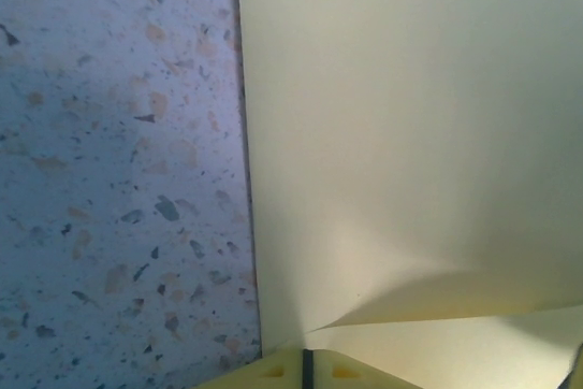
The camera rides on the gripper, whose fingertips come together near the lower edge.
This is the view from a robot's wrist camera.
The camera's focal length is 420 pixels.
- Measure how far the paper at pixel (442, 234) is from the gripper's fingertips. [centimeters]
- 5.0 cm
